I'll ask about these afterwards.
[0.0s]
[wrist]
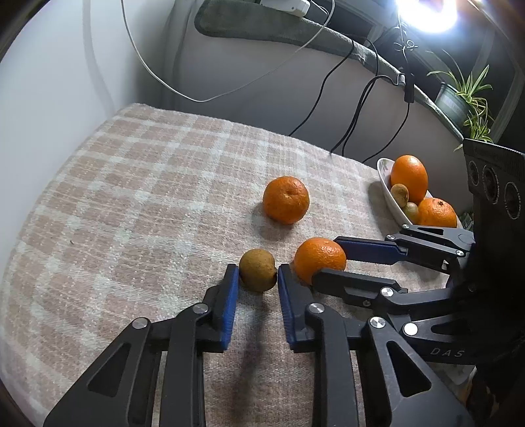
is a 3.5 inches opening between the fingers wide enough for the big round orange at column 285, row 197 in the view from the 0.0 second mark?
yes
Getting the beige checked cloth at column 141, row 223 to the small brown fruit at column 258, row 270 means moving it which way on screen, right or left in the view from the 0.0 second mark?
right
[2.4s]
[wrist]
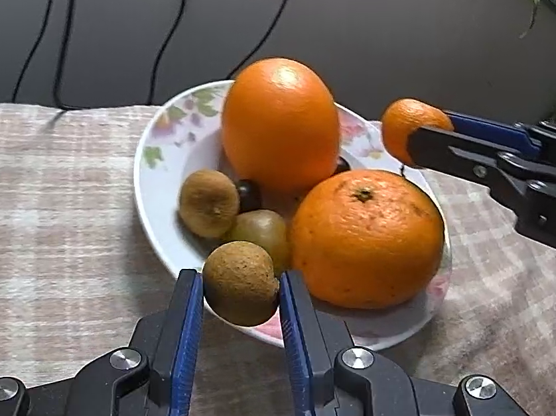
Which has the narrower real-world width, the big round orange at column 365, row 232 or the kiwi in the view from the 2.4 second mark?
the kiwi
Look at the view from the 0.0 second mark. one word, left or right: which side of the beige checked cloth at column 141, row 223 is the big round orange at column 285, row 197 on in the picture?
right
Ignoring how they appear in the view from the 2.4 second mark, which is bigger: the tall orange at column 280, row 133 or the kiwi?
the tall orange
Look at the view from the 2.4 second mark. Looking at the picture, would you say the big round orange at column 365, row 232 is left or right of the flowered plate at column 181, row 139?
right
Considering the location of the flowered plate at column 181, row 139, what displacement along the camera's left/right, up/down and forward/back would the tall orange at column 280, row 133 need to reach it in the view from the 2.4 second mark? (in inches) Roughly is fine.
left by 2 inches, down by 0 inches and forward by 1 inch
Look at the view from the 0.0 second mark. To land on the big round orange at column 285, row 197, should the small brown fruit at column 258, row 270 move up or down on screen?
up
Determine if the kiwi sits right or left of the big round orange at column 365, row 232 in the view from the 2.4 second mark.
left
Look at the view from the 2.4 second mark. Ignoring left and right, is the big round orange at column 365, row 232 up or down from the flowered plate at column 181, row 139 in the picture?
down
